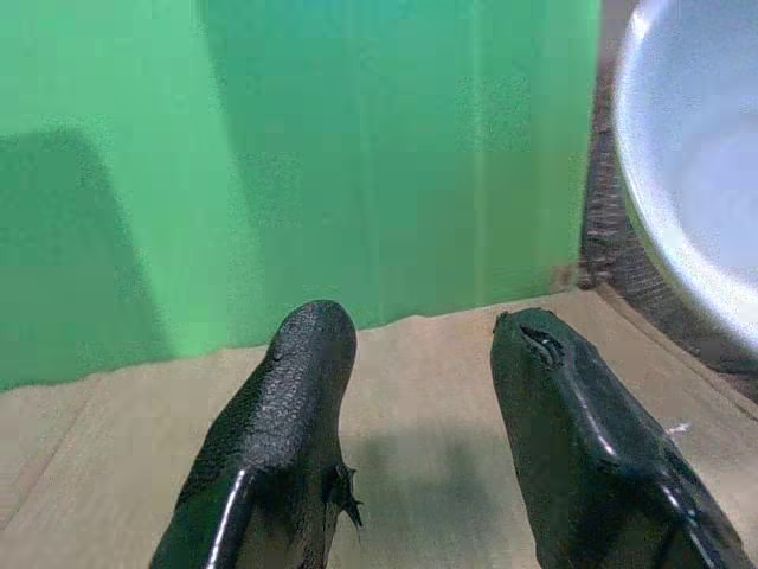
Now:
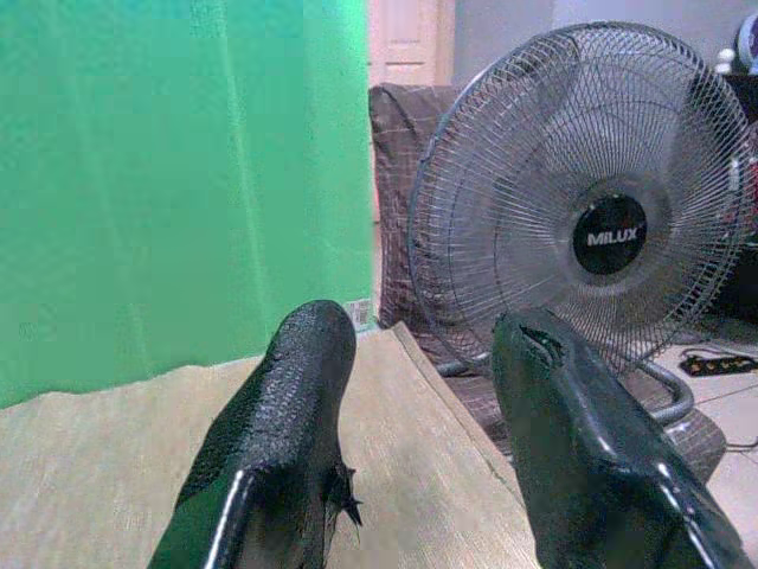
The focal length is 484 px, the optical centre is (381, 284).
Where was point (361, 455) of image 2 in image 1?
hidden
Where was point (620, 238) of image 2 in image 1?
out of view
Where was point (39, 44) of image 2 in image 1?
out of view
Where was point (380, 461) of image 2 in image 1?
hidden
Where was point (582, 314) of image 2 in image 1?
out of view
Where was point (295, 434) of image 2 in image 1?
on the gripper
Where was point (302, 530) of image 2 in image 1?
on the gripper
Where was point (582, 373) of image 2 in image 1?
on the gripper
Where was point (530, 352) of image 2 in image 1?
on the gripper
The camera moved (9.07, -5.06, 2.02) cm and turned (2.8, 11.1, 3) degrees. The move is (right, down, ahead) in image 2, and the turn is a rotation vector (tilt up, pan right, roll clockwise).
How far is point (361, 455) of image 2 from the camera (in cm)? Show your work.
In image 1: hidden, so can't triangulate
Depth by eye ≈ 32.7 cm
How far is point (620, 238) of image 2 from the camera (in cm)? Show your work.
In image 1: out of view, so can't triangulate
Depth by eye ≈ 53.0 cm
